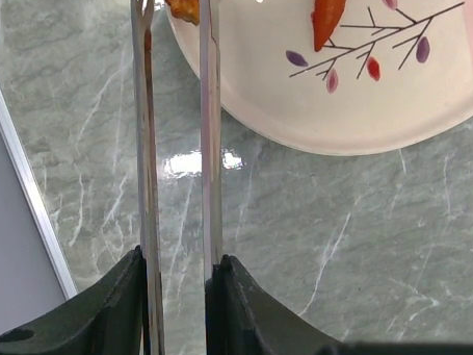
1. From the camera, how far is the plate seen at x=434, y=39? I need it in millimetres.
Approximately 215 millimetres.
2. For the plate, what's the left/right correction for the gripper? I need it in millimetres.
Right by 128 millimetres.
